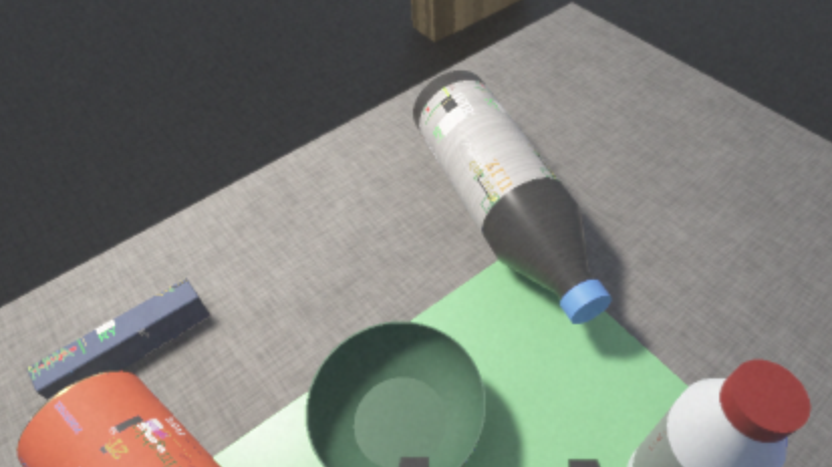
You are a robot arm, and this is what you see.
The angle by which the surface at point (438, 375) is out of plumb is 53 degrees.
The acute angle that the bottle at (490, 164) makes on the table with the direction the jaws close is 65 degrees.
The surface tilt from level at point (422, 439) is 0 degrees.
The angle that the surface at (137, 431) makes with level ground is 33 degrees.
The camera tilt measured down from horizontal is 52 degrees.
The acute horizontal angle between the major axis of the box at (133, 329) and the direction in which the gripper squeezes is 41 degrees.
